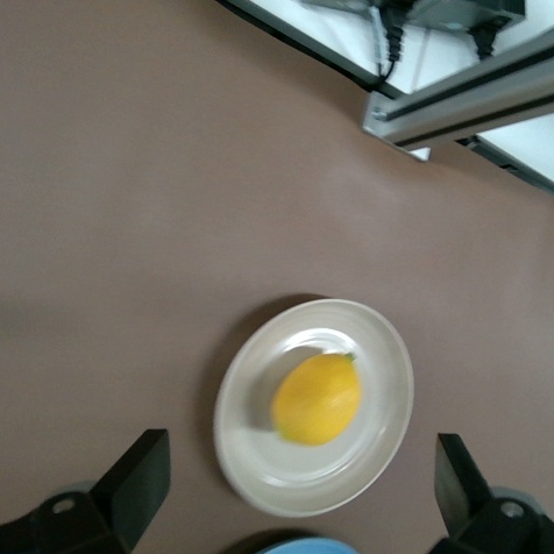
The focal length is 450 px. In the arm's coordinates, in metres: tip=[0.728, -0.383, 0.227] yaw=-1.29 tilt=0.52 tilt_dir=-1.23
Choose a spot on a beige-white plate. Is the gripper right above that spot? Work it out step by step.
Beige-white plate: at (285, 477)
Going straight down, the gripper lands at: (178, 349)
Offset right in the image: about 0.086 m
Offset up in the image: about -0.125 m
Image right, in the arm's axes = (cos(yaw), sin(yaw)) = (cos(-1.29), sin(-1.29)) = (0.277, -0.961)
Image up, in the arm's axes = (-sin(yaw), cos(yaw)) = (0.961, 0.277)
Move = offset right * image right + offset up * image up = 0.086 * (0.277, -0.961) + (-0.125) * (0.961, 0.277) = (-0.096, -0.117) m
Goal = tip + move = (0.728, -0.383) + (-0.096, -0.117) = (0.632, -0.500) m
Length of the move = sqrt((-0.096)^2 + (-0.117)^2) = 0.151 m
Lined up (within 0.02 m)? 0.151 >= 0.02, so no
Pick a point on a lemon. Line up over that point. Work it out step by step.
Lemon: at (317, 400)
Going straight down, the gripper lands at: (178, 349)
Offset right in the image: about 0.089 m
Offset up in the image: about -0.039 m
Image right, in the arm's axes = (cos(yaw), sin(yaw)) = (cos(-1.29), sin(-1.29)) = (0.277, -0.961)
Image up, in the arm's axes = (-sin(yaw), cos(yaw)) = (0.961, 0.277)
Move = offset right * image right + offset up * image up = 0.089 * (0.277, -0.961) + (-0.039) * (0.961, 0.277) = (-0.013, -0.096) m
Goal = tip + move = (0.728, -0.383) + (-0.013, -0.096) = (0.715, -0.479) m
Length of the move = sqrt((-0.013)^2 + (-0.096)^2) = 0.097 m
Lined up already (within 0.02 m)? 0.097 >= 0.02, so no
